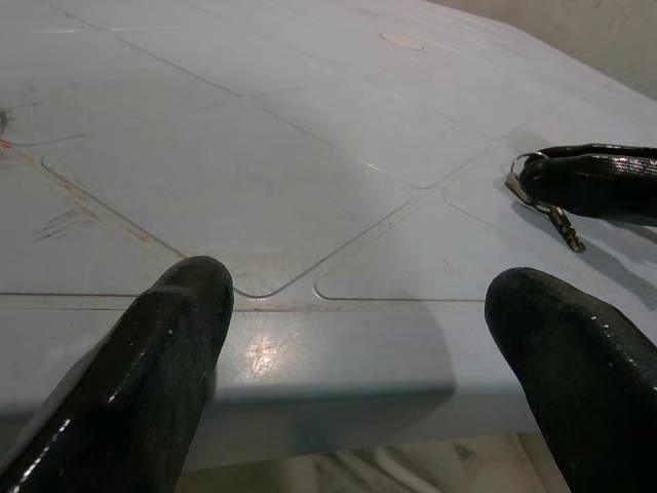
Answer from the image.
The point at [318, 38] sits 36 cm from the camera.
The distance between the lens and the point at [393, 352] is 12 cm.
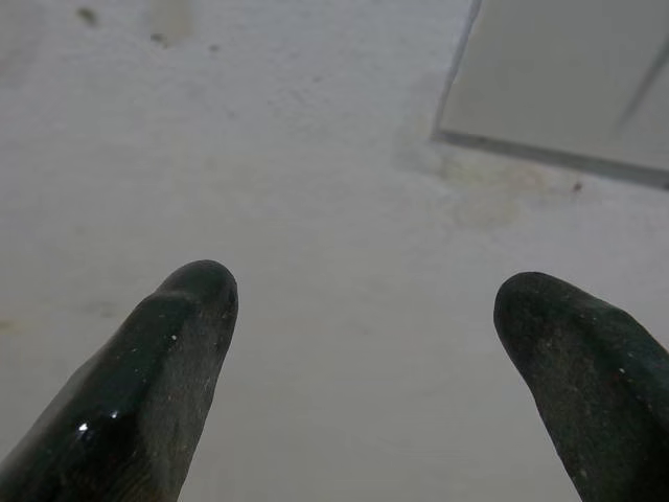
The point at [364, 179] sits 28 cm from the camera.
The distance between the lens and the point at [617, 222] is 29 cm.
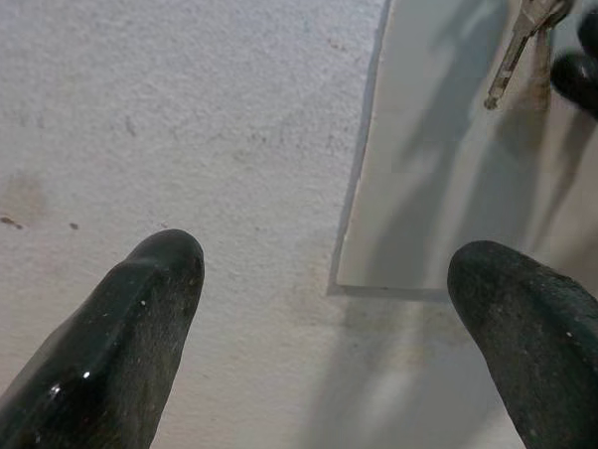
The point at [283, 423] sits 25 cm from the camera.
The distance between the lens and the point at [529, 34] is 15 cm.
